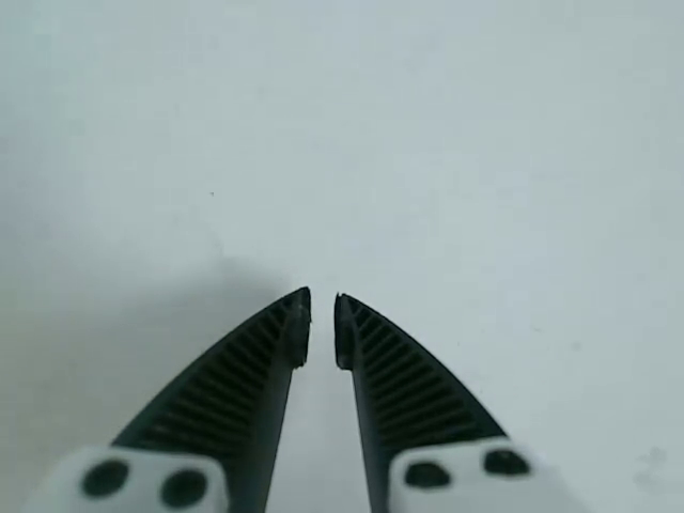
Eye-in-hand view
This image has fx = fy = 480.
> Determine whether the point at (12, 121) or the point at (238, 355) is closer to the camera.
Depth-wise, of the point at (12, 121) and the point at (238, 355), the nearer is the point at (238, 355).
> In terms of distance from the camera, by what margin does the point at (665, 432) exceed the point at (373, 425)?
How much farther the point at (665, 432) is than the point at (373, 425) from the camera: 10.6cm.
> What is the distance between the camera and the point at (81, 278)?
The point at (81, 278) lies at roughly 15.7cm from the camera.
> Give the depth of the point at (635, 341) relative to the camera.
The camera sees the point at (635, 341) at a depth of 19.0cm.
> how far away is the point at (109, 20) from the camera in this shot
The distance from the camera to the point at (109, 20) comes out to 15.5cm.
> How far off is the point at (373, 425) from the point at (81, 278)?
Between the point at (81, 278) and the point at (373, 425), the distance is 11.5cm.
